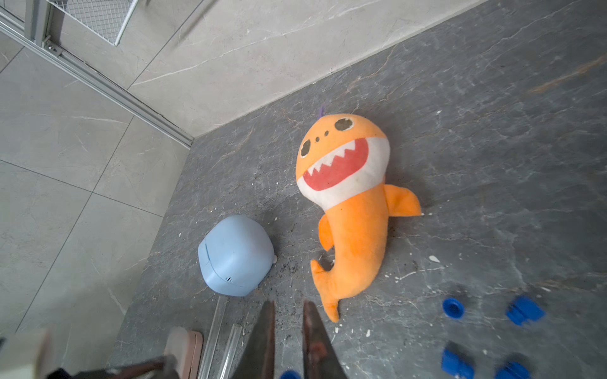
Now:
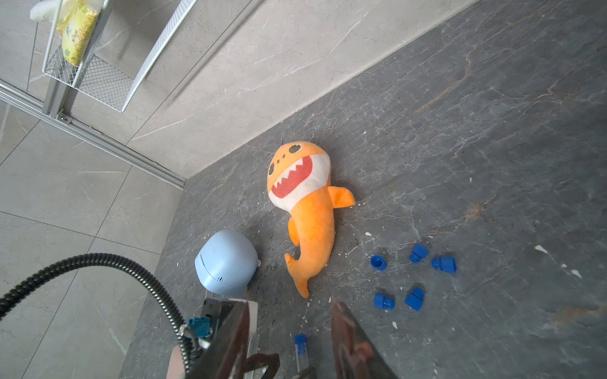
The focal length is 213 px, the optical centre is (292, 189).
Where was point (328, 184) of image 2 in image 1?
[384, 180]
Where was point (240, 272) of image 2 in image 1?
[252, 272]
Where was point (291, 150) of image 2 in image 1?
[338, 125]
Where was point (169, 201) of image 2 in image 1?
[175, 160]
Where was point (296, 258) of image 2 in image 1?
[325, 268]
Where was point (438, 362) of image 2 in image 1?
out of view
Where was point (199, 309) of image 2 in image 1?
[200, 293]
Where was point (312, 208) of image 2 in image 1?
[363, 214]
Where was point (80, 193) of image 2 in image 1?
[75, 141]
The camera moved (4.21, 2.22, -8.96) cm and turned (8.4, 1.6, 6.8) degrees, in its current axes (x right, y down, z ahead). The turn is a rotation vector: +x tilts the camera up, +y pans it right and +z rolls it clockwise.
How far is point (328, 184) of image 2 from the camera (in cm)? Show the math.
Same point in image 1: (384, 180)
Lens distortion: small
Corrected for the turn = (384, 180) rotated by (-8.4, -1.6, -6.8) degrees = (377, 201)
Shift in x = 377 - 328 = 49 px
Pixels from centre = 377 - 292 = 85 px
Depth = (focal length · move right - pixels from centre · move ahead) / shift = (213 · 4.21 - 85 · (-8.96)) / 49 = (896.73 - (-761.6)) / 49 = 1658.33 / 49 = 33.8 cm
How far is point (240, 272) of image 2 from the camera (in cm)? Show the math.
Same point in image 1: (252, 272)
Lens distortion: small
Corrected for the turn = (252, 272) rotated by (-8.4, -1.6, -6.8) degrees = (255, 316)
Shift in y = 316 - 272 = 44 px
Pixels from centre = 316 - 189 = 127 px
Depth = (focal length · move down - pixels from centre · move ahead) / shift = (213 · 2.22 - 127 · (-8.96)) / 44 = (472.86 - (-1137.92)) / 44 = 1610.78 / 44 = 36.6 cm
